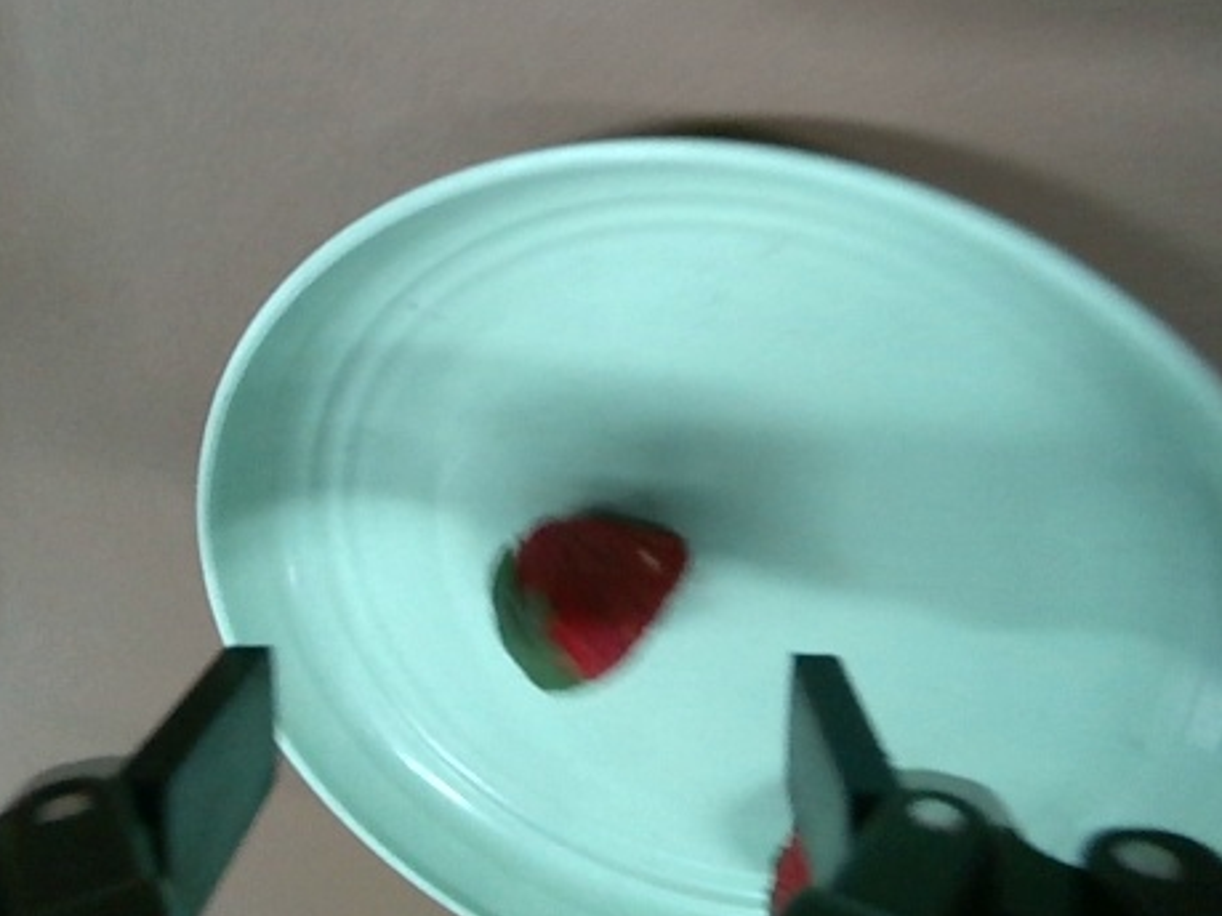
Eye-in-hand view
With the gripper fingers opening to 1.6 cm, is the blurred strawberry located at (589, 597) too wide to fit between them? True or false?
true
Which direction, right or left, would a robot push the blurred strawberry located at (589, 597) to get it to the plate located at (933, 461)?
right
